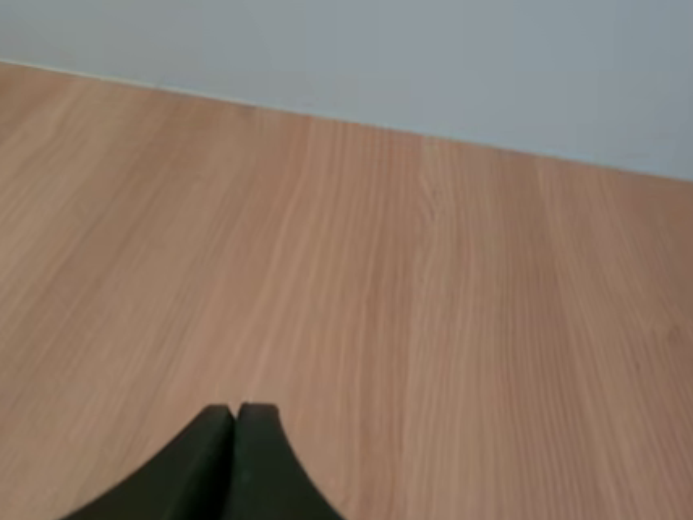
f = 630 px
i need the depth for the surface at 136,98
Give it in centimetres.
44.9 cm.
i need the depth for the surface at 51,426
Give it in centimetres.
24.7 cm.
i need the depth for the surface at 7,295
Give it in centimetres.
29.5 cm.
i need the depth for the surface at 42,512
Give it in centimetres.
22.2 cm.
i need the depth for the surface at 677,498
Give it in centimetres.
26.8 cm.
